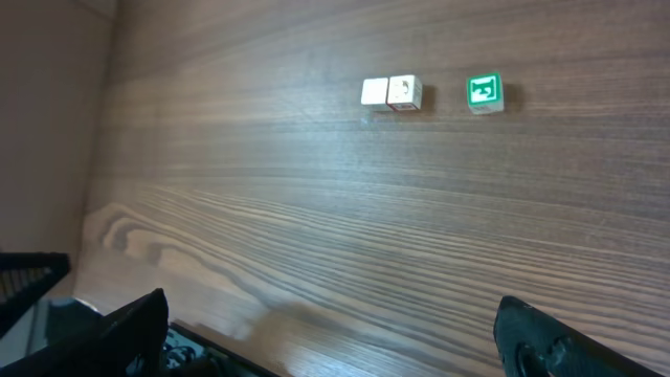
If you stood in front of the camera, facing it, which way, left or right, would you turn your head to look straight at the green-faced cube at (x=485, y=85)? left
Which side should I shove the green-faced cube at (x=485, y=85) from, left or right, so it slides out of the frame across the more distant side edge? right
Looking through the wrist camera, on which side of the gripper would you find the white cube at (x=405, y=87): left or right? right
